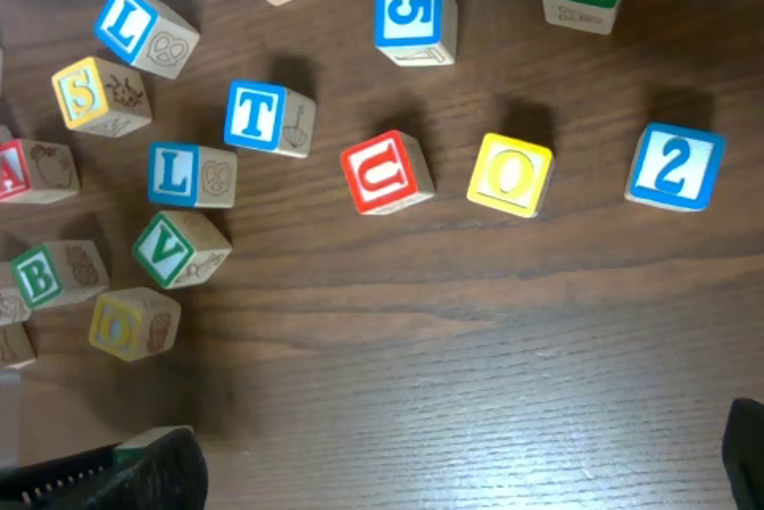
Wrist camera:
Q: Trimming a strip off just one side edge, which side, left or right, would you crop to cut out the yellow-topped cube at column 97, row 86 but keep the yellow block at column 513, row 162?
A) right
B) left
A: B
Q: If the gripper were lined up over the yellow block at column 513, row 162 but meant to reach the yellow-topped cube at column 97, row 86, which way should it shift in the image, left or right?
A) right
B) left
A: B
